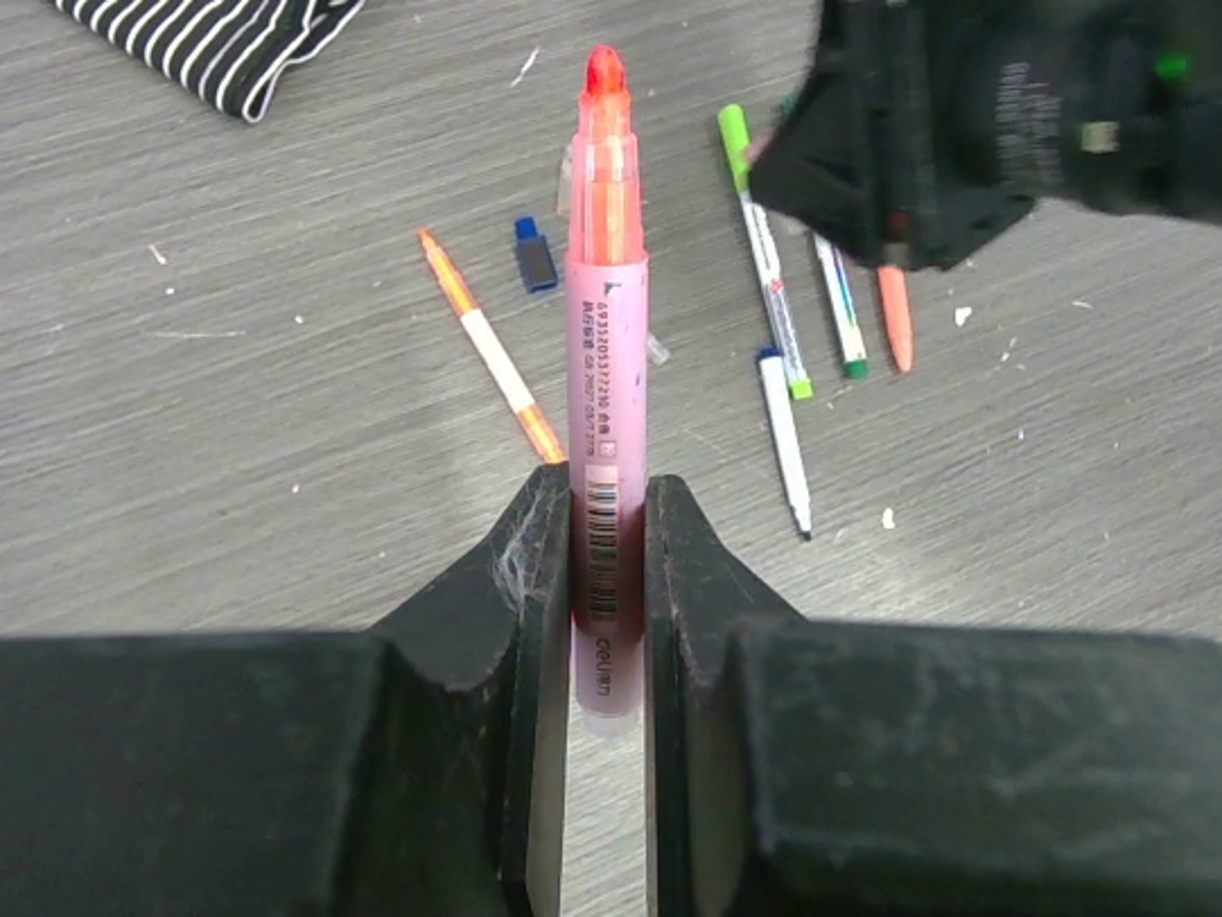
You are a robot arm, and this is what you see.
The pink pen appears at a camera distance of 11 cm.
